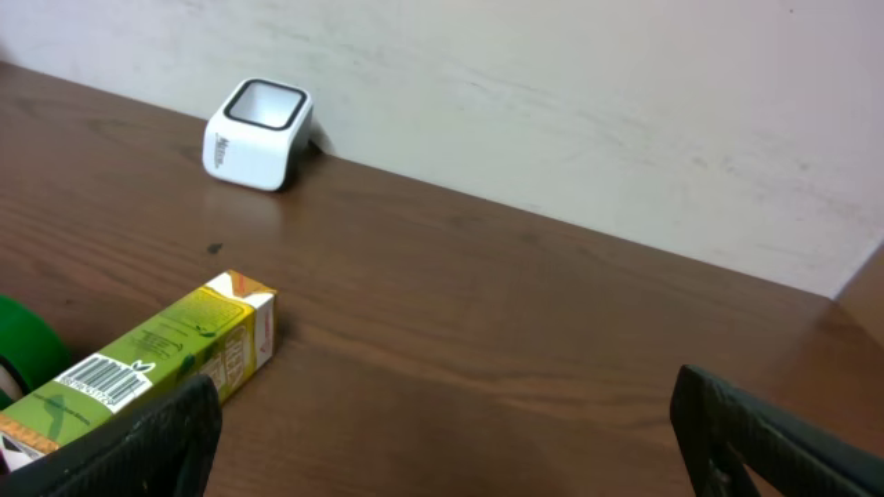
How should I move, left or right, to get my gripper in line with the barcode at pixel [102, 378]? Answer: left
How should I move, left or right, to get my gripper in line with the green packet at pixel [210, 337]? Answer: left
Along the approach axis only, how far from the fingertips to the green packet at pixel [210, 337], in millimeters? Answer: 116
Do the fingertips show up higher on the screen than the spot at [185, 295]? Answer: No.
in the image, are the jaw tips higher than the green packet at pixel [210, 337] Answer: No.
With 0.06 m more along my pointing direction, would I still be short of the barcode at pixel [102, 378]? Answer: Yes.
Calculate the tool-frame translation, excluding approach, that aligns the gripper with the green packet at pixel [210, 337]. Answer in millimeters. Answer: 118 left, 67 down
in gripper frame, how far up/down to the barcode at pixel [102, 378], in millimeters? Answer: 62 down
